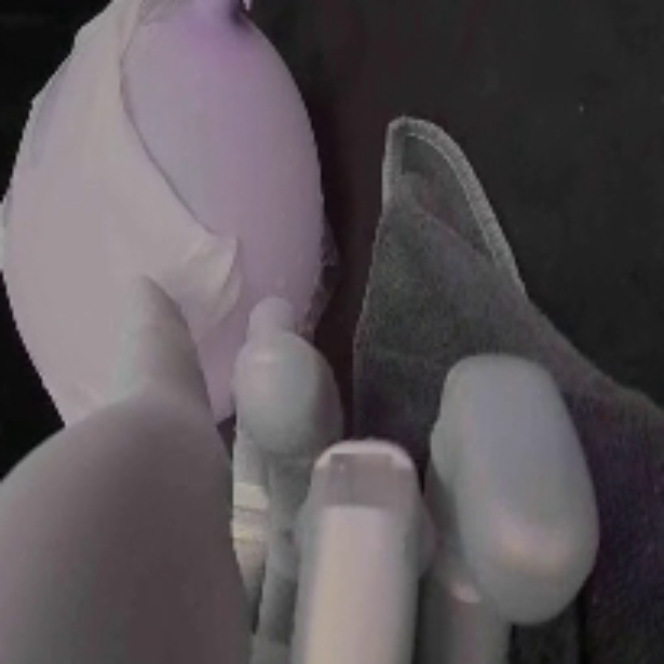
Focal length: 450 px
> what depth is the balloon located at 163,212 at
13.5 cm
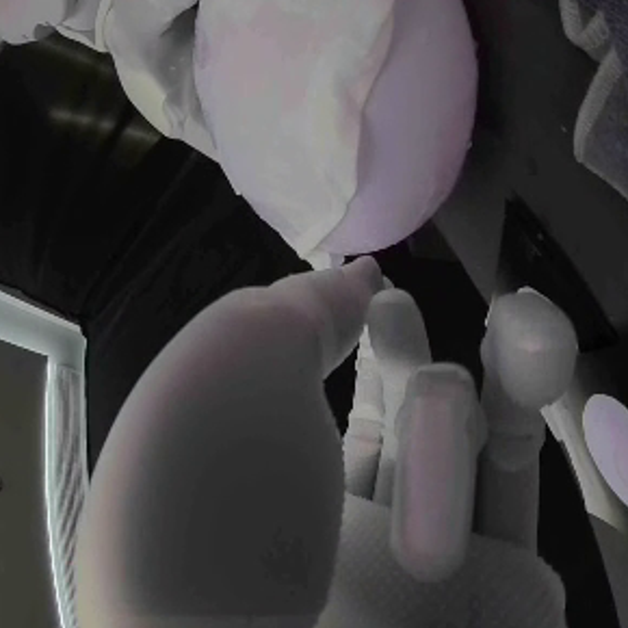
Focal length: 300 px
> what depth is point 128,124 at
100.2 cm
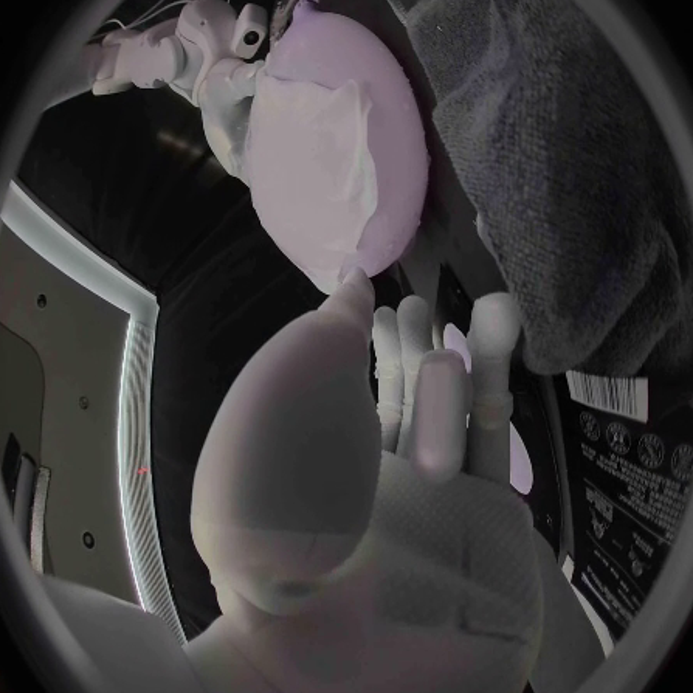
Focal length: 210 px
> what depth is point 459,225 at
15.0 cm
